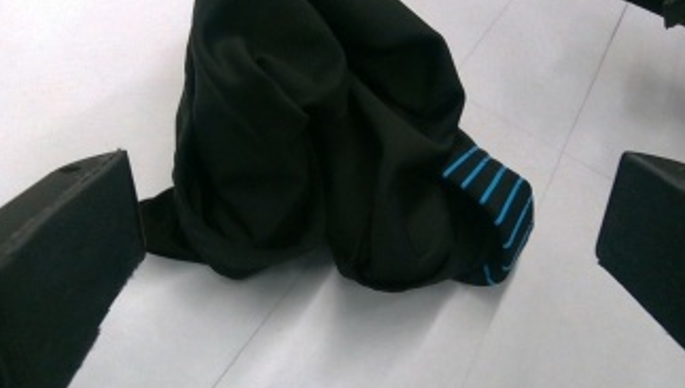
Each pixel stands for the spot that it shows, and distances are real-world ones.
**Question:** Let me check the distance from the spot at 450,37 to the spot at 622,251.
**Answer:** 31.7 centimeters.

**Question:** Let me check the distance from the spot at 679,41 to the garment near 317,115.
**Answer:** 41.9 centimeters.

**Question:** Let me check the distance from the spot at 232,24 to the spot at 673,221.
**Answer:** 15.0 centimeters.

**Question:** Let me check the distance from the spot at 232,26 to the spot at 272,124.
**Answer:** 4.1 centimeters.

